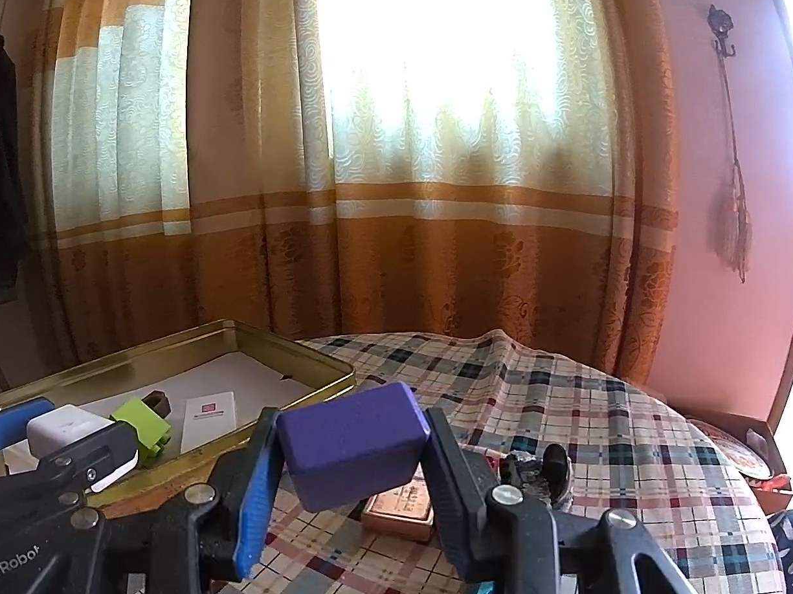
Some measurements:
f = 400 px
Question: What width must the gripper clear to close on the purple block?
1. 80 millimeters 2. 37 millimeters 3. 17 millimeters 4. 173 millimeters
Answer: 2

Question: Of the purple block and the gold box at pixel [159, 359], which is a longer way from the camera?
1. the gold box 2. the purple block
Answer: 1

